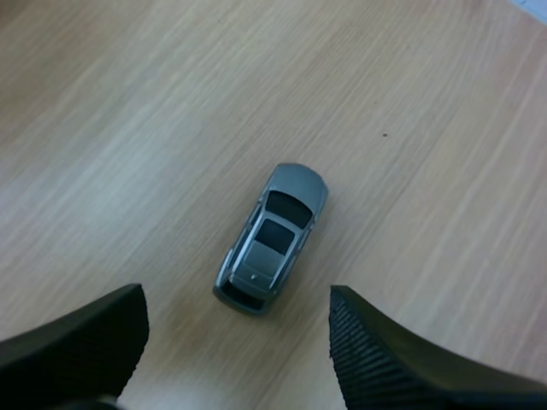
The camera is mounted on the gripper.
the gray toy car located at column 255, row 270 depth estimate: 13 centimeters
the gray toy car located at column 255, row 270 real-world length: 6 centimeters
